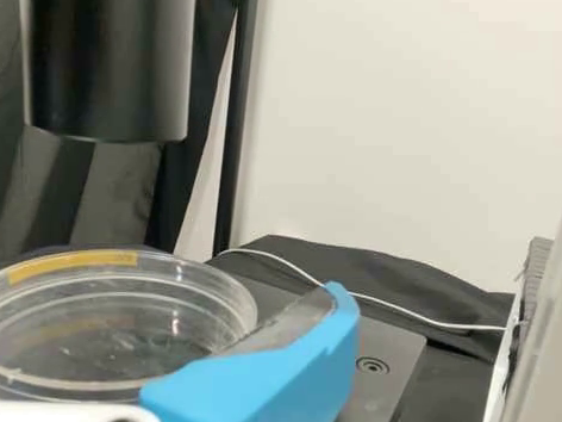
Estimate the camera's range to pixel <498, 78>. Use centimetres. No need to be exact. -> It's 87 cm away.
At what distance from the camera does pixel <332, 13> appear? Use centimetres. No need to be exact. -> The camera is 97 cm from pixel <332, 13>.
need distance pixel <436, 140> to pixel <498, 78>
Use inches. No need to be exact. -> Estimated: 5 in.
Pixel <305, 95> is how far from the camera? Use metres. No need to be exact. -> Close to 1.03 m.
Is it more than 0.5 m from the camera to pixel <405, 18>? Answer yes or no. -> yes
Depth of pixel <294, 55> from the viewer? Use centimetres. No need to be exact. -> About 102 cm.
